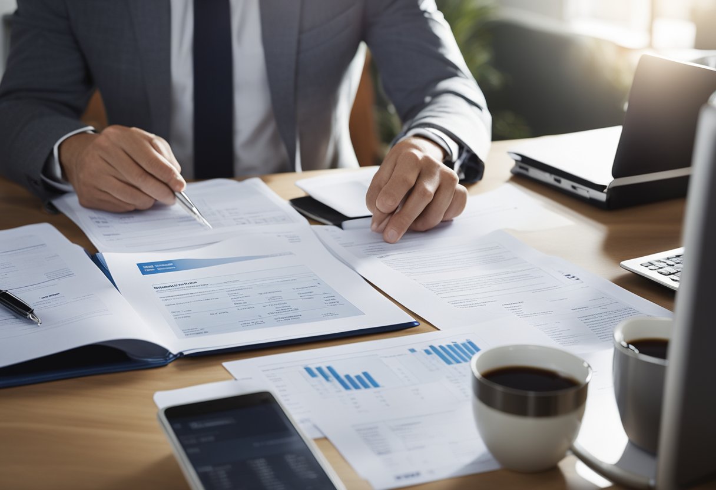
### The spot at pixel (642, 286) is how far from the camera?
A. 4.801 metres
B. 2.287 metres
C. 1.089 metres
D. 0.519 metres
C

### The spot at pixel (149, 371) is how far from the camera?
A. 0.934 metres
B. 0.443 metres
A

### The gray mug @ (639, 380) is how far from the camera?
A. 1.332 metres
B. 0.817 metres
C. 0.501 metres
B

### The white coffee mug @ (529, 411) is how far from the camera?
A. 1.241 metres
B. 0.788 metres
B

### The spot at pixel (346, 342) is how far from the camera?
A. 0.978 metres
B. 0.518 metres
A

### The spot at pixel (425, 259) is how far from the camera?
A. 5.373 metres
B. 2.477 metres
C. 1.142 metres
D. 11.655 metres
C

